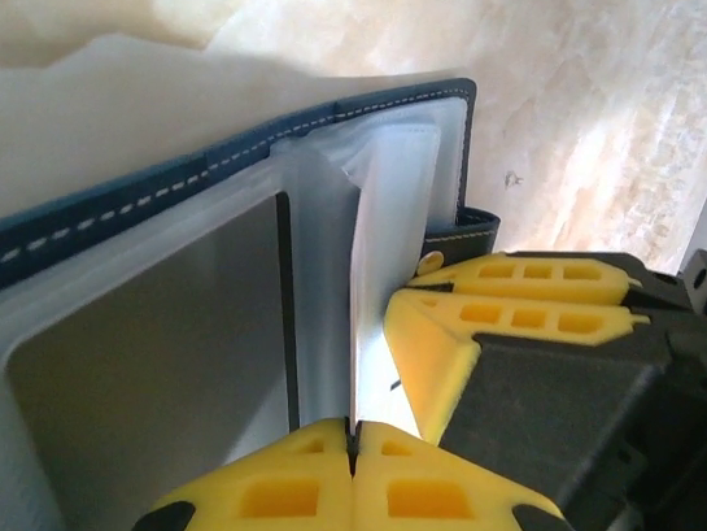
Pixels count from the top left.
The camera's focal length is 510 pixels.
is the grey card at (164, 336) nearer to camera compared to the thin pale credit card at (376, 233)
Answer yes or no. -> yes
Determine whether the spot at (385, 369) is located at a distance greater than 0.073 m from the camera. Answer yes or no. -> yes
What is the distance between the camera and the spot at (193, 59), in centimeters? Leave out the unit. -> 9.0
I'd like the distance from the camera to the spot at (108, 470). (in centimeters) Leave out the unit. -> 9.9
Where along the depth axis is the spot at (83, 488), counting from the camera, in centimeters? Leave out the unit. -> 9.5
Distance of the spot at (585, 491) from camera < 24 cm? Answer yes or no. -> yes
